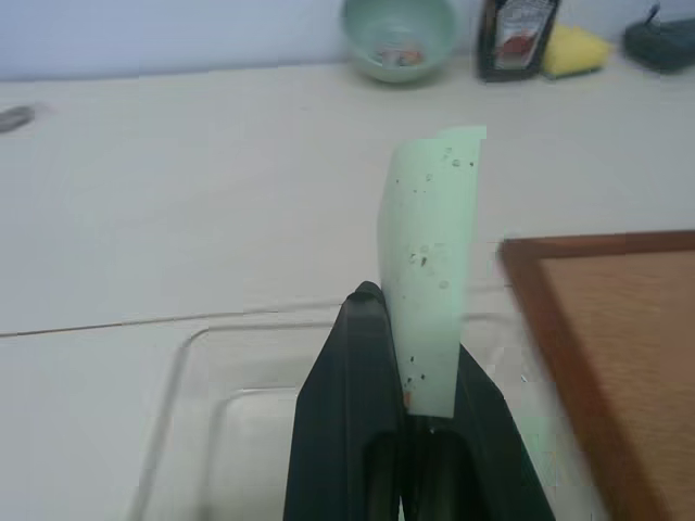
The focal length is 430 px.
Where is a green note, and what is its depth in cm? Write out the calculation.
Pixel: (431, 261)
Edge pixels: (406, 393), (436, 135)
Size in pixels = sqrt((436 - 406)^2 + (393 - 135)^2) = 260 px
Actual size ≈ 4.2 cm
Depth = focal length * actual size / size in pixels = 430 * 4.2 / 260 = 6.9 cm
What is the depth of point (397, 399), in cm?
6.1
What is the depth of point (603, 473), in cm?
18.4
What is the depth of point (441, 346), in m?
0.065
